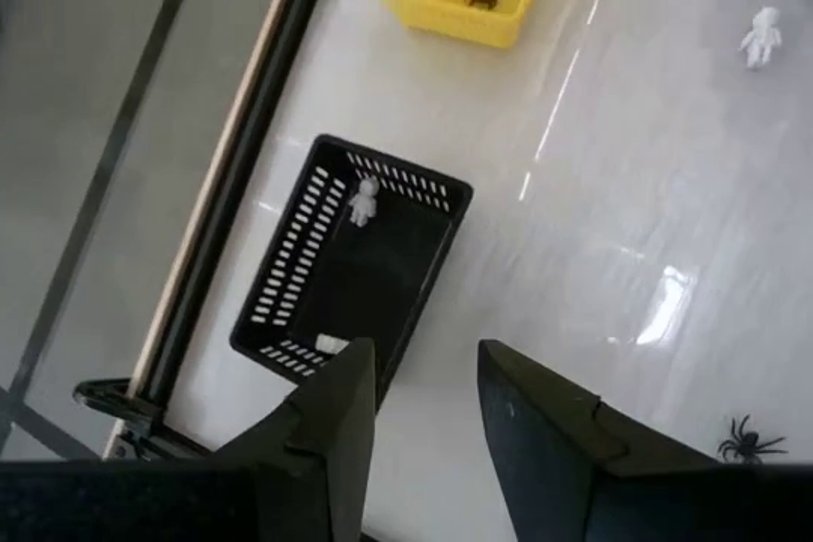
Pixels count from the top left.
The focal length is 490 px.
Before approaching the yellow basket seen at x=461, y=27, how far must I move horizontally and vertically to be lined up?
Right: 42 mm / up: 102 mm

What does the arm have to do, in the gripper's frame, to bring its fingertips to the small black spider-like trinket seen at x=746, y=450?
Right: 199 mm / down: 136 mm / forward: 132 mm

How far must I translate sideways so my jaws align with the black basket seen at x=347, y=276?
Left: 38 mm

Would moving the gripper 590 mm in its pointing direction leave it still before the black basket seen at x=347, y=276? (yes/no)
No

Along the approach vector, what's the offset from the TCP to the yellow basket seen at x=461, y=27?
275 mm

